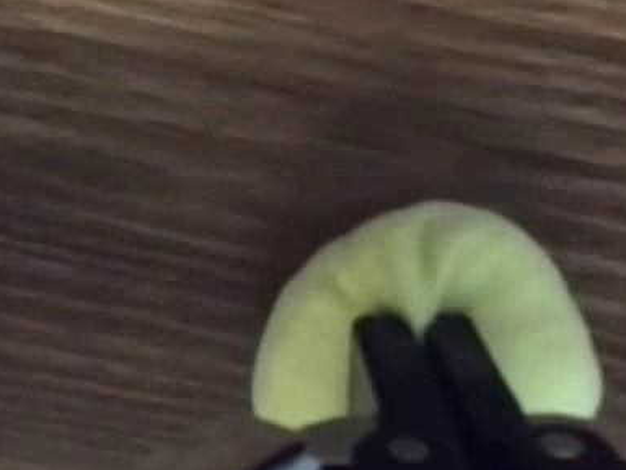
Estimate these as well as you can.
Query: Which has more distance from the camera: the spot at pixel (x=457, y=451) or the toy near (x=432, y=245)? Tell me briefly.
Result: The toy near (x=432, y=245), I'd say.
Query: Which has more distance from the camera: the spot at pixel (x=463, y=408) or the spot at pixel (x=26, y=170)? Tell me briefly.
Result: The spot at pixel (x=26, y=170), I'd say.
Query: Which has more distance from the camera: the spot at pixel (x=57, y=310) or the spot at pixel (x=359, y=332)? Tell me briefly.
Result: The spot at pixel (x=57, y=310), I'd say.
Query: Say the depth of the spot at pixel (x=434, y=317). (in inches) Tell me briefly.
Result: The spot at pixel (x=434, y=317) sits about 6.4 inches away.
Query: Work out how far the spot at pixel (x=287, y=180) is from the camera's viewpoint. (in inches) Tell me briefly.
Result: Around 7.1 inches.
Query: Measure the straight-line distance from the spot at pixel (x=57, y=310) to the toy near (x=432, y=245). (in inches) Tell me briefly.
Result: It comes to 2.4 inches.
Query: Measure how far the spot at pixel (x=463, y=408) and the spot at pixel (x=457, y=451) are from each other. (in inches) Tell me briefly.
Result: Straight line: 0.6 inches.
